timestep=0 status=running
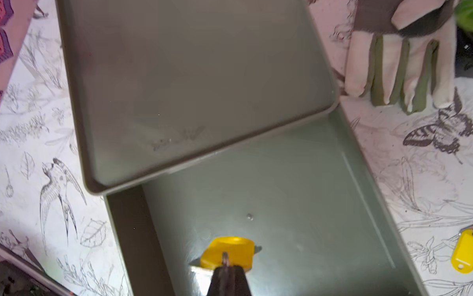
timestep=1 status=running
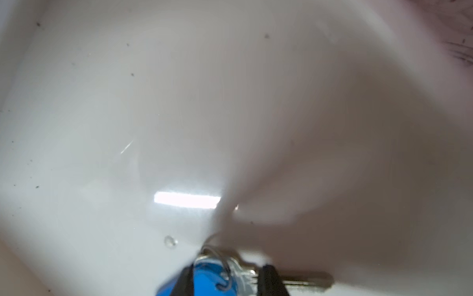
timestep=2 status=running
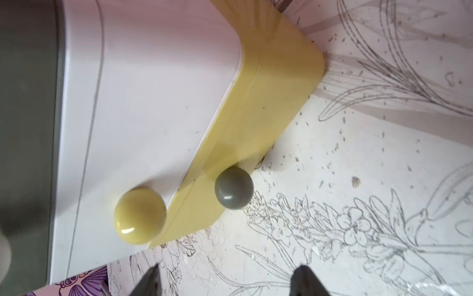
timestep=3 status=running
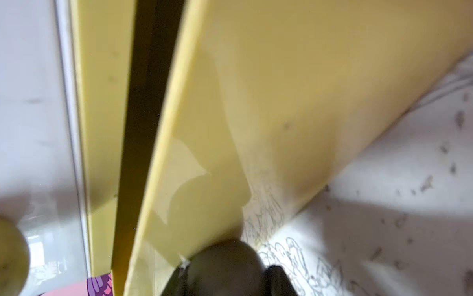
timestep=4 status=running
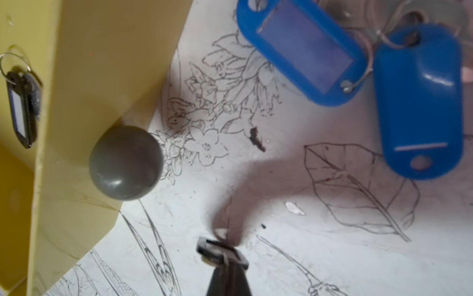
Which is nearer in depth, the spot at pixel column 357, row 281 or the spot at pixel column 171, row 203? The spot at pixel column 357, row 281
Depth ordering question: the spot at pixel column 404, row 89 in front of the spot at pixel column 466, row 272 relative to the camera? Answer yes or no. Yes
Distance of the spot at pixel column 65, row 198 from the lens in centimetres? 10.5 centimeters
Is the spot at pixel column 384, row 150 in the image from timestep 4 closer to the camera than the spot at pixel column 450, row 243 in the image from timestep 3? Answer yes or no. No
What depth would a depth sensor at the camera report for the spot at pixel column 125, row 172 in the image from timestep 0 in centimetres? 20.6 centimeters
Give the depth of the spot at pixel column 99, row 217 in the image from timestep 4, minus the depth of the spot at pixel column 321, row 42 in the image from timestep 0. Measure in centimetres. -3.3 centimeters
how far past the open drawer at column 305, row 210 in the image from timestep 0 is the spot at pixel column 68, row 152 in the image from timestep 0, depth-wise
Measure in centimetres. 24.4 centimeters
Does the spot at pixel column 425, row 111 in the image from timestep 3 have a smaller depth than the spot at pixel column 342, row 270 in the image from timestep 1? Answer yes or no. Yes
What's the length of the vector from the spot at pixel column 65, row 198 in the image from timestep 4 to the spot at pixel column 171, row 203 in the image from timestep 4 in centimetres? 5.7 centimeters
